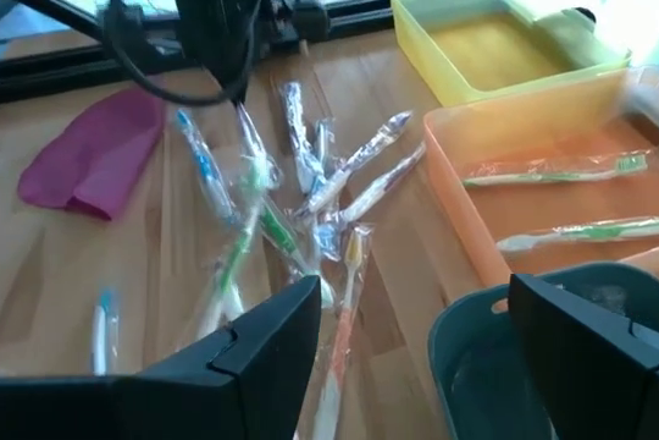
<question>Side offset from my fingertips to the toothbrush seen at <647, 226>?</question>
<answer>right 0.209 m</answer>
<question>What side-to-side motion aligns the claw with the orange bin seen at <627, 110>?</question>
<answer>right 0.248 m</answer>
<question>Hand frame: the orange bin's up/down offset from the tool axis?</question>
<answer>up 0.017 m</answer>
<question>The toothbrush seen at <647, 226>: still ahead of the fingertips after they advance 0.4 m in the direction they face?</question>
<answer>no</answer>
<question>How far must the end effector move forward until its tips are level with the orange bin?</question>
<answer>0.338 m</answer>
